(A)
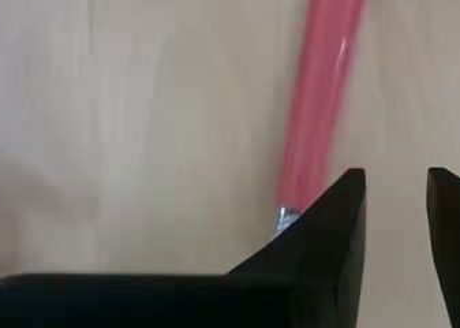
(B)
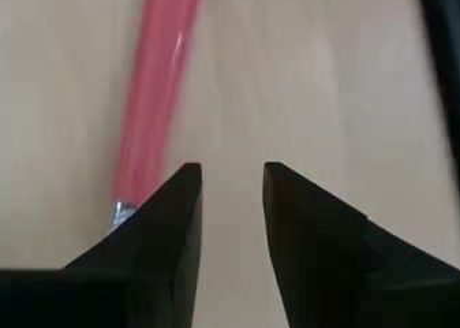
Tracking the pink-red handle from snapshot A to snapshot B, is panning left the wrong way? No.
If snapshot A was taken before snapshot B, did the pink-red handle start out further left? No.
